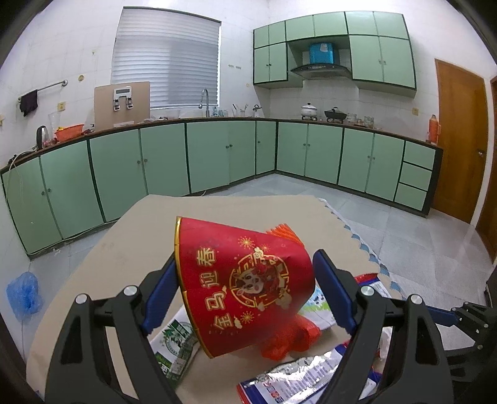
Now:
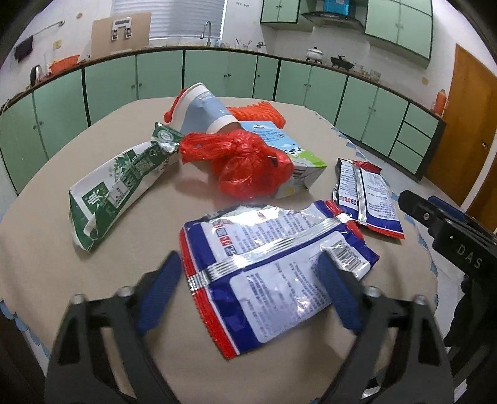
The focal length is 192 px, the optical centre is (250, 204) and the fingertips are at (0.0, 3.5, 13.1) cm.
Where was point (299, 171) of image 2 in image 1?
[322, 330]
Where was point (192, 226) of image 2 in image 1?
[248, 385]
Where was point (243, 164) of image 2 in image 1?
[280, 339]
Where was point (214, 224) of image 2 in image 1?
[264, 384]
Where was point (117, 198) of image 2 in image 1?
[178, 368]
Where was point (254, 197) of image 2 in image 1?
[289, 356]
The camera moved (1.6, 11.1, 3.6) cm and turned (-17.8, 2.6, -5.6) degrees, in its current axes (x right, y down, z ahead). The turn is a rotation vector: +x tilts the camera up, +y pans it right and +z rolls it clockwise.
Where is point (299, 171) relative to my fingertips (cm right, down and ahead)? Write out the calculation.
Match in image 1: (322, 330)
Lens distortion: too large to triangulate
Depth ≈ 16.1 cm
Right of the camera ≈ 4.2 cm
Down from the camera ≈ -2.9 cm
Offset = (right, down, depth) - fingertips = (4.2, -2.9, 16.1) - (0.0, 3.5, 13.1) = (4.2, -6.4, 3.0) cm
Is that point where the fingertips would close? no
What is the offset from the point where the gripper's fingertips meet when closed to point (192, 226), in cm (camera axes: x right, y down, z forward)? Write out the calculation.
Match in image 1: (248, 385)
Lens distortion: too large to triangulate
Depth ≈ 12.6 cm
Right of the camera = (x - centre x) · depth / focal length = (192 - 250) · 12.6 / 192 = -3.8 cm
Down from the camera = (y - centre y) · depth / focal length = (226 - 204) · 12.6 / 192 = 1.4 cm
Offset = (right, down, depth) - fingertips = (-3.8, 1.4, 12.6) - (0.0, 3.5, 13.1) = (-3.8, -2.1, -0.5) cm
Is that point where the fingertips would close? no
